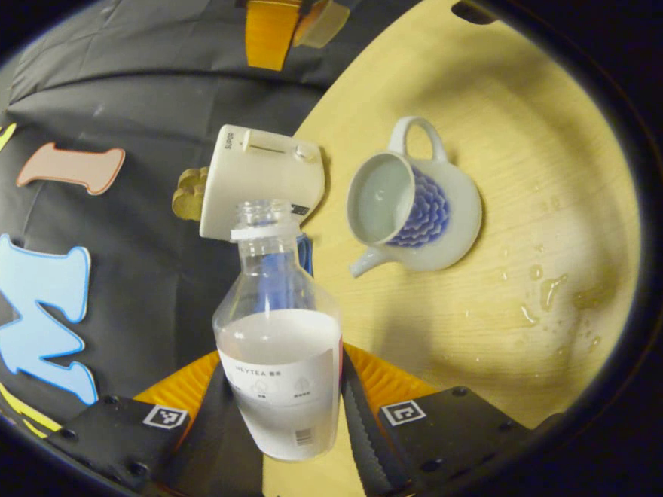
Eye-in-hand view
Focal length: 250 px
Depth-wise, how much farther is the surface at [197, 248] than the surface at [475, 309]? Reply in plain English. Approximately 23.0 centimetres.
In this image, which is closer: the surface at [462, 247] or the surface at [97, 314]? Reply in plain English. The surface at [462, 247], it seems.
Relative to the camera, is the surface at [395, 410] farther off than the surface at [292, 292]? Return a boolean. false
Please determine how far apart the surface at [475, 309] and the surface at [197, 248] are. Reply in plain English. ~40.6 centimetres
